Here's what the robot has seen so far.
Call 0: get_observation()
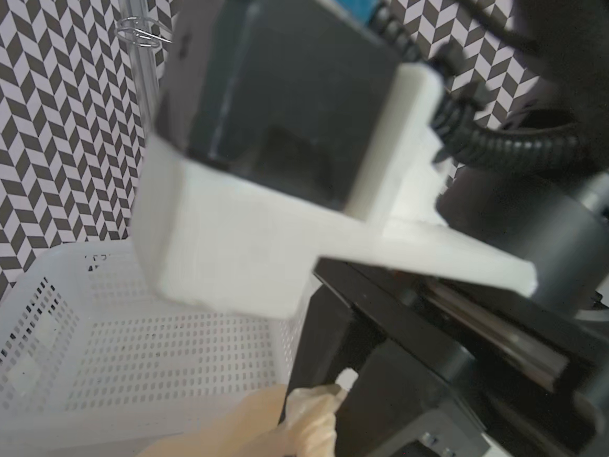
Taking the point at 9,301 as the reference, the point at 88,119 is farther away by seven inches.
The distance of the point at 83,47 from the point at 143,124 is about seven inches.
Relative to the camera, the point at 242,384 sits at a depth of seventeen inches.
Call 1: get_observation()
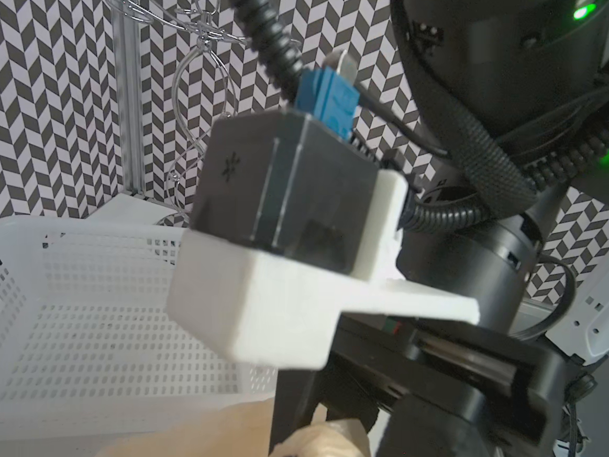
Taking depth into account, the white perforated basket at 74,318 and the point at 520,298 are twenty inches apart.
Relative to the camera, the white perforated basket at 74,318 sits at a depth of eighteen inches.
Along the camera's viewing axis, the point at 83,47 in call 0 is twenty-one inches out.
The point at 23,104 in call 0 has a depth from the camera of seventeen inches.
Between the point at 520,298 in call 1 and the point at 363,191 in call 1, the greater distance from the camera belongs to the point at 520,298 in call 1.
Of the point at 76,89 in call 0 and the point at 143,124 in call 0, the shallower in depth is the point at 76,89 in call 0.
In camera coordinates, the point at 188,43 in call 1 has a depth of twenty-six inches.
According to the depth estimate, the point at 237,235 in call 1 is three inches from the camera.
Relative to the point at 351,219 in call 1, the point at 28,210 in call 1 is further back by seventeen inches.
